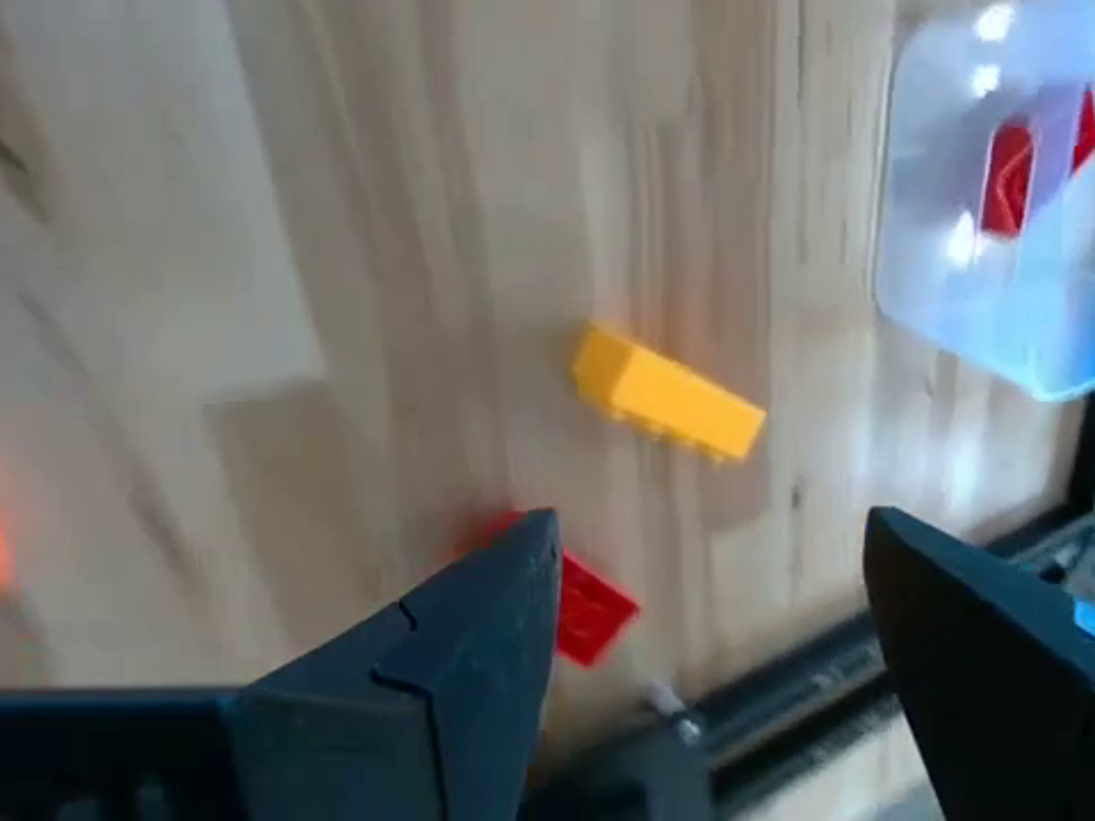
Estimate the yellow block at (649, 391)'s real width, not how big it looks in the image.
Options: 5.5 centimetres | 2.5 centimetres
2.5 centimetres
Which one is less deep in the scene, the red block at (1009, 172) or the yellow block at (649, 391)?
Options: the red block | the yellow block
the yellow block
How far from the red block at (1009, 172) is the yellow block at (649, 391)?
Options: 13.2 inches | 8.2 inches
8.2 inches
